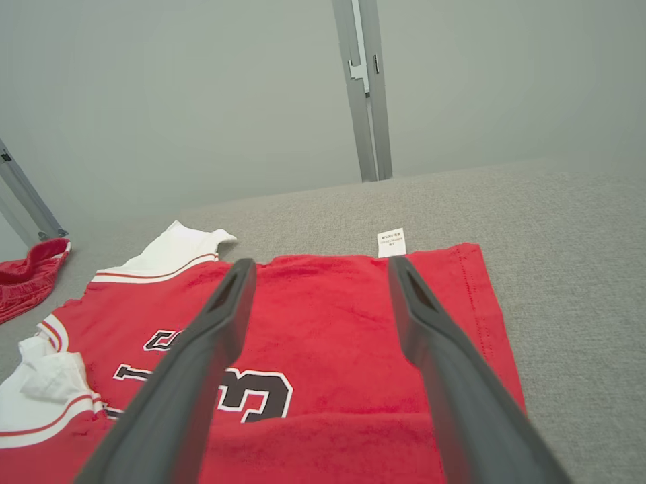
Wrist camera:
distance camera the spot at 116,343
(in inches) about 11.8 in
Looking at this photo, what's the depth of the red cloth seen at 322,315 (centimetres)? about 26.4 cm
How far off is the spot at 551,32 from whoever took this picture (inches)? about 23.4 in
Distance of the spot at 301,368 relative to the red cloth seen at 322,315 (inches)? about 1.8 in
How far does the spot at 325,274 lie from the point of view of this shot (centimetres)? about 29.8 cm
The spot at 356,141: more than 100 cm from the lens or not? no
